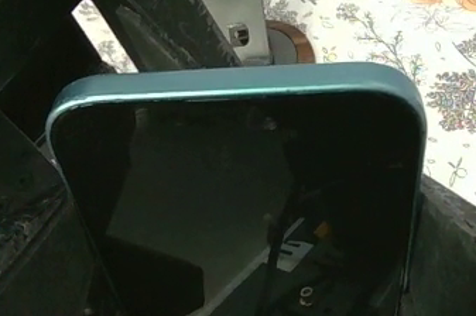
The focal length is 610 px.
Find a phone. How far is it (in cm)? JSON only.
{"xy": [240, 171], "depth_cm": 11.8}
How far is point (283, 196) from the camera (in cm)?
12.2
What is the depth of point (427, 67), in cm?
42.7
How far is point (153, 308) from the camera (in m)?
0.142
